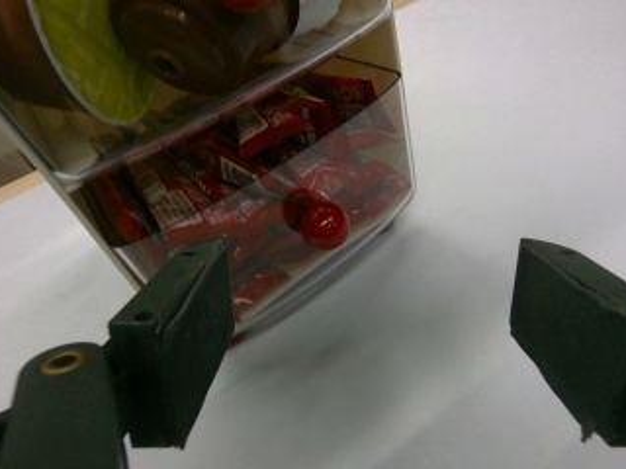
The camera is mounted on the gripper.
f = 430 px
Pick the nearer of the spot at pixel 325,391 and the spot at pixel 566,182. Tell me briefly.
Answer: The nearer one is the spot at pixel 325,391.
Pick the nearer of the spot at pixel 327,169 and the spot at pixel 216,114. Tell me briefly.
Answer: The nearer one is the spot at pixel 216,114.
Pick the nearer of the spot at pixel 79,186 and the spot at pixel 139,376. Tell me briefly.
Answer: The nearer one is the spot at pixel 139,376.
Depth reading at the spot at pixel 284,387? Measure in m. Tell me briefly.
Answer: It's roughly 0.17 meters from the lens.
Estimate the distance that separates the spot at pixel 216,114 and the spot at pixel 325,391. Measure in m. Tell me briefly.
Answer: I get 0.11 meters.
